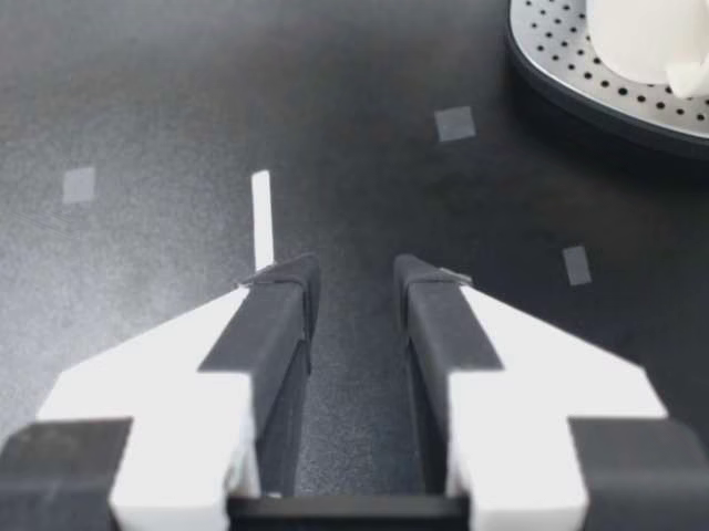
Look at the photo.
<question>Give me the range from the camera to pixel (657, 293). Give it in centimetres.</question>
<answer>Somewhere near 32.8 cm.</answer>
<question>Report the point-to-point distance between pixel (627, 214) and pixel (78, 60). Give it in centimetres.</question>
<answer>It comes to 32.9 cm.</answer>
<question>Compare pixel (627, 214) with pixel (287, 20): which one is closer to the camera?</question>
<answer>That's pixel (627, 214).</answer>
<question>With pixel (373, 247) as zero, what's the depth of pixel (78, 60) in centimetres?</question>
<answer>It's 7.4 cm farther away.</answer>
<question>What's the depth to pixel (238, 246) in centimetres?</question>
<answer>Maybe 36.7 cm.</answer>
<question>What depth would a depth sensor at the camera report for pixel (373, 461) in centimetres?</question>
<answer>Somewhere near 31.7 cm.</answer>
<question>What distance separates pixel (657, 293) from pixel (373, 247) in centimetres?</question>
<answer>Roughly 13.6 cm.</answer>
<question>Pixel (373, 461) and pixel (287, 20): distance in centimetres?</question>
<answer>About 25.9 cm apart.</answer>
